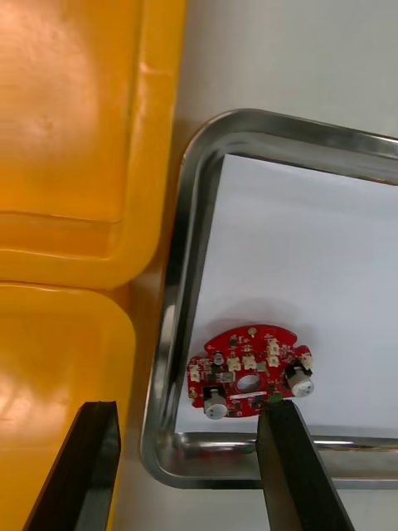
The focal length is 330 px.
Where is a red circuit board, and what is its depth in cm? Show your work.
Pixel: (265, 354)
Endpoints: (191, 399), (293, 345)
Span in pixels = √((293 - 191)² + (399 - 345)²) = 115 px
Physical span ≈ 8.6 cm
Distance = focal length · physical span / span in pixels = 330 · 8.6 / 115 = 24.7 cm
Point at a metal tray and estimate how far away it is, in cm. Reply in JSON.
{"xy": [167, 456], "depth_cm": 23.8}
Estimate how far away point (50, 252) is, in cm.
14.2
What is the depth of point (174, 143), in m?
0.200
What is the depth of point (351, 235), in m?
0.229
